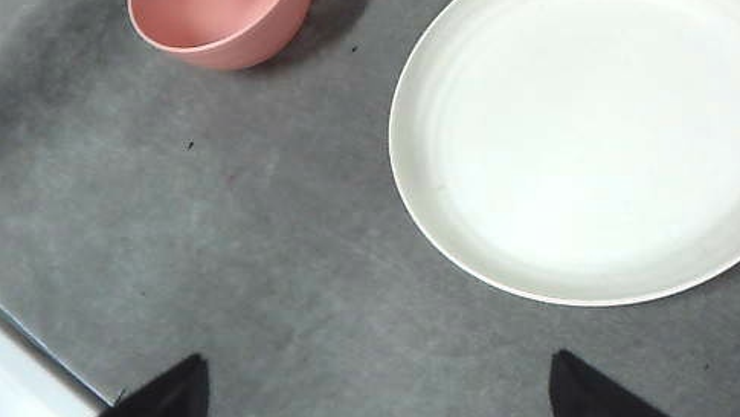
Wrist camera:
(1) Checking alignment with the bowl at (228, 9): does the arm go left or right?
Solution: Pretty sure it's left.
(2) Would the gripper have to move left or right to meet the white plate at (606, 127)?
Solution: Should be right.
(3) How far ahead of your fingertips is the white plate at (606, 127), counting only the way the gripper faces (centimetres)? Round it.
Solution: 24cm or so.
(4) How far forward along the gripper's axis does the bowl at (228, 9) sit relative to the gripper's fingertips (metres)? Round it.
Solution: About 0.38m along the axis.
